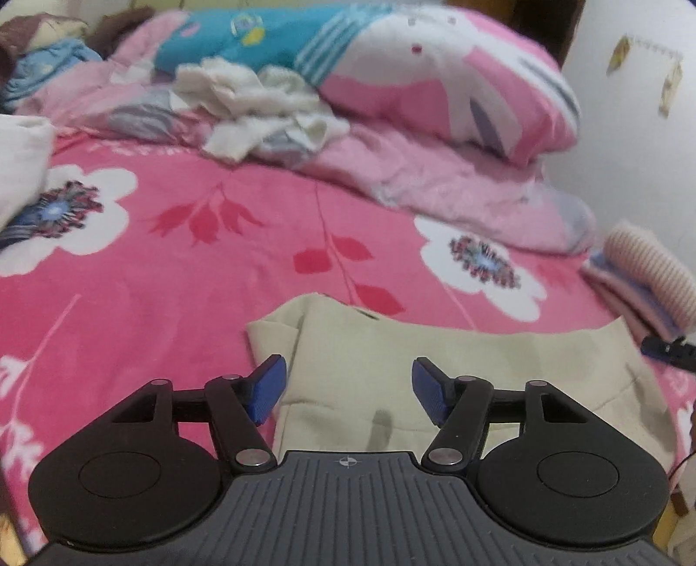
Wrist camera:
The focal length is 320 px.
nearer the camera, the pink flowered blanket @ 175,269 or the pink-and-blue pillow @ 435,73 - The pink flowered blanket.
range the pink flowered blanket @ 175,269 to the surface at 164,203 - 5 inches.
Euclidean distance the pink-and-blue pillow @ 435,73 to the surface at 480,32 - 7 inches.
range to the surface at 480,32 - 20 inches.
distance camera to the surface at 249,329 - 9 inches.
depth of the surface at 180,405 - 3 inches.
